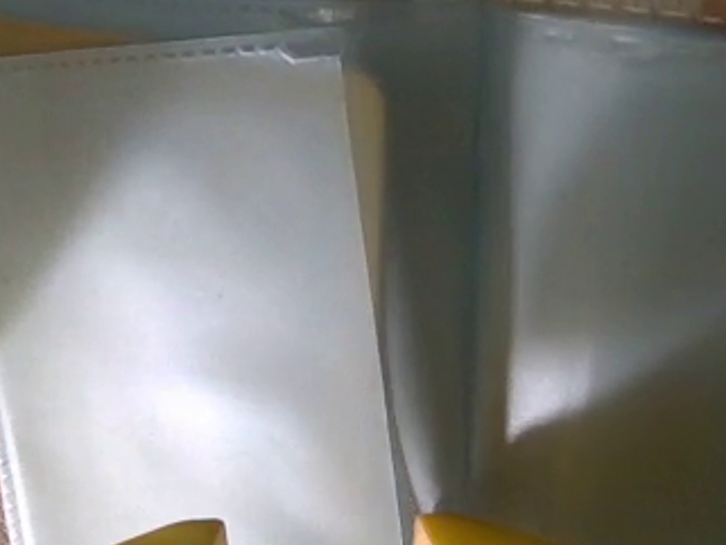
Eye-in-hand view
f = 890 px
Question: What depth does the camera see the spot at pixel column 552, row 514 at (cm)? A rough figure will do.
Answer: 10cm

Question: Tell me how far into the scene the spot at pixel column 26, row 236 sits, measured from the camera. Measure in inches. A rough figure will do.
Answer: 4in

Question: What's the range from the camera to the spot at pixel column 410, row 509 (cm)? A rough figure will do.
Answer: 10cm

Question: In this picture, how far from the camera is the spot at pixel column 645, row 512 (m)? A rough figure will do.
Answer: 0.09m

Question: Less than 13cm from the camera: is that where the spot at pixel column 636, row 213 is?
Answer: Yes

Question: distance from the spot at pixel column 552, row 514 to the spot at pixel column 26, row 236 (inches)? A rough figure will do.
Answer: 3in

